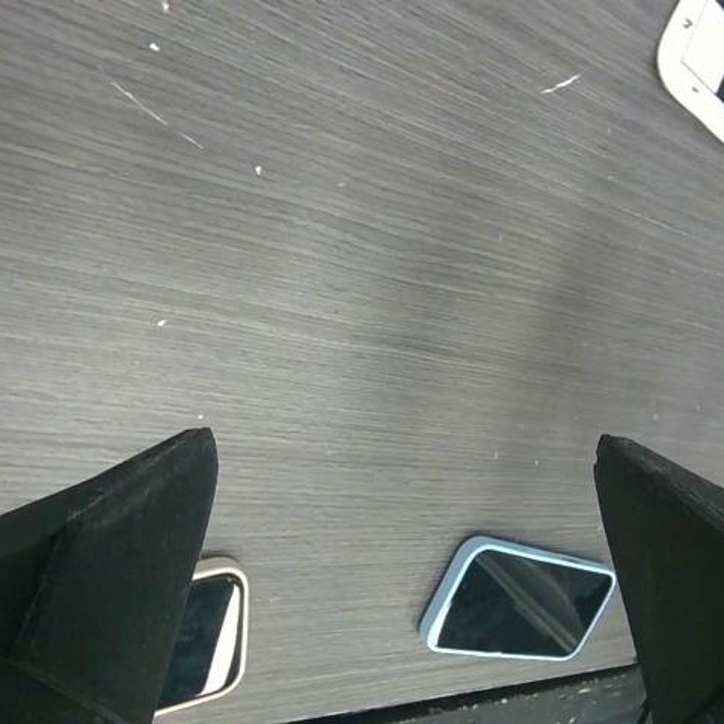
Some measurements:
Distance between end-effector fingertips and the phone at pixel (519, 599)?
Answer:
About 31.0 centimetres
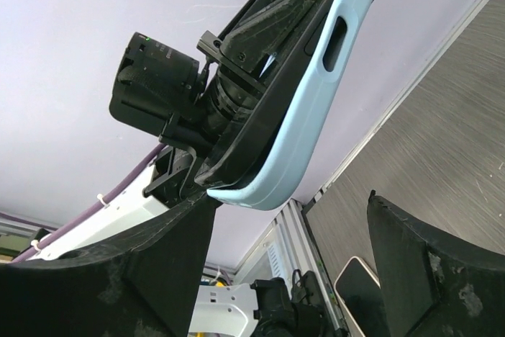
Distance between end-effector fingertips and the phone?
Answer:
About 41.7 centimetres
